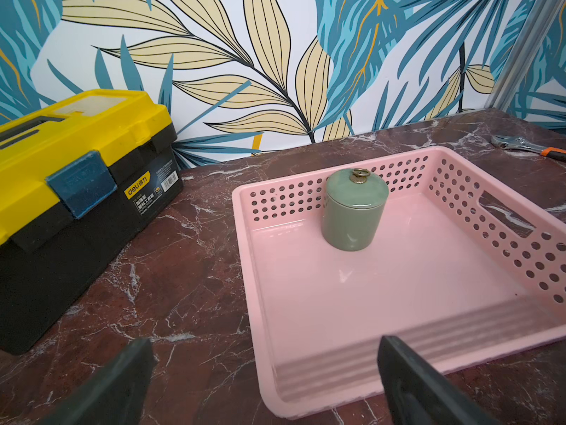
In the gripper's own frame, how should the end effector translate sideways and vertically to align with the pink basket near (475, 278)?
right by 270 mm; down by 120 mm
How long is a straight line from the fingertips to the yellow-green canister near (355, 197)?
243 mm
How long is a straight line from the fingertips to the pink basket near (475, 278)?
342 mm
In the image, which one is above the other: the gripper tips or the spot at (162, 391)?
the gripper tips
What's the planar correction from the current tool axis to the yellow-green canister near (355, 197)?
right by 115 mm; down by 32 mm
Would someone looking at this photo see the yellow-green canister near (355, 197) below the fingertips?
no
